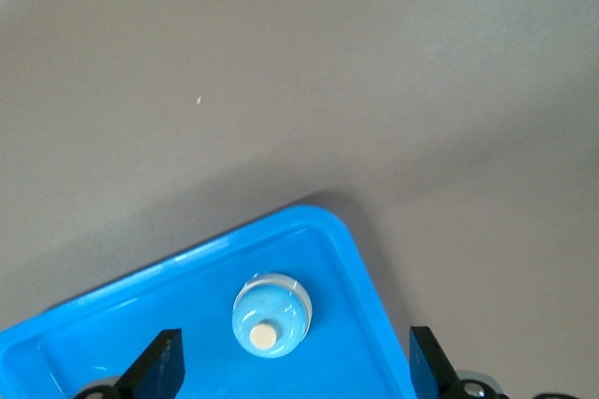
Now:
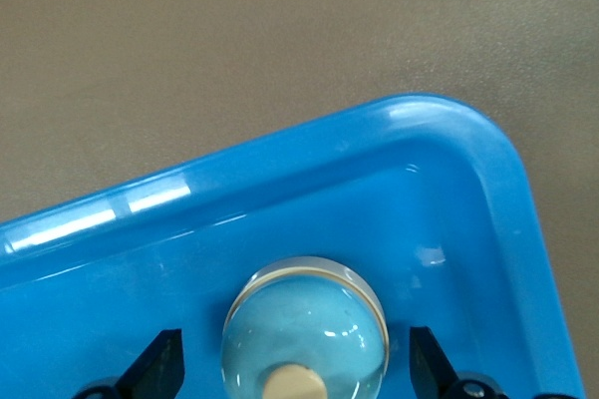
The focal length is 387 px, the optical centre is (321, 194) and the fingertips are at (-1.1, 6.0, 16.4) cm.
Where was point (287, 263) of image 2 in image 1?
[260, 277]
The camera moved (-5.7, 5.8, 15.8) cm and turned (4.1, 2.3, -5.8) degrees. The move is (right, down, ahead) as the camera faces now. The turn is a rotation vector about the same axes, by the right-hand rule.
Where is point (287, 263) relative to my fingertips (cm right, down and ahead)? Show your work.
Match in image 1: (260, 277)
Lens distortion: small
Corrected for the turn = (260, 277) rotated by (-4.1, -2.3, 5.8) degrees = (233, 300)
Shift in x = 233 - 287 = -54 px
Pixels from centre = 233 - 321 = -88 px
Depth = (focal length × move right - pixels from centre × move ahead) / shift = (387 × (-5.7) - (-88) × 15.8) / (-54) = (-2205.9 - (-1390.4)) / (-54) = -815.5 / (-54) = 15.1 cm
Right of the camera = (x - centre x) × depth / focal length = (287 - 321) × 15.1 / 387 = -1.3 cm
Down from the camera = (y - centre y) × depth / focal length = (263 - 194) × 15.1 / 387 = 2.7 cm
Offset = (right, down, depth) - fingertips = (-1.3, 2.7, 15.1) - (-1.1, 6.0, 16.4) = (-0.2, -3.3, -1.3) cm
Between the fingers? no
